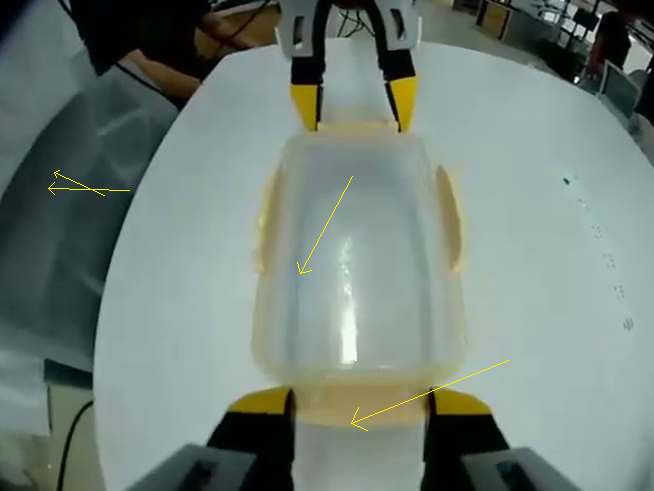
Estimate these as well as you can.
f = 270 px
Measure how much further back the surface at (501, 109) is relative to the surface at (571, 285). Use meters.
0.146 m farther.
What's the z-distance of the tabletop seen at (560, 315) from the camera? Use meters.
0.174 m from the camera.
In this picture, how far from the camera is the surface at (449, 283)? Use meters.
Around 0.203 m.
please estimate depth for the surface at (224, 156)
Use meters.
About 0.303 m.
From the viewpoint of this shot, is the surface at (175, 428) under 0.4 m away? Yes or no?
Yes
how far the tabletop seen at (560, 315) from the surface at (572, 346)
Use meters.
~0.034 m
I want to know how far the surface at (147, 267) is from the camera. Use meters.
It's about 0.236 m away.
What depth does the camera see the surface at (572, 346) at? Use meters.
Around 0.157 m.
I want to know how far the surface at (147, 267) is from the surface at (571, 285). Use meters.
Around 0.434 m.
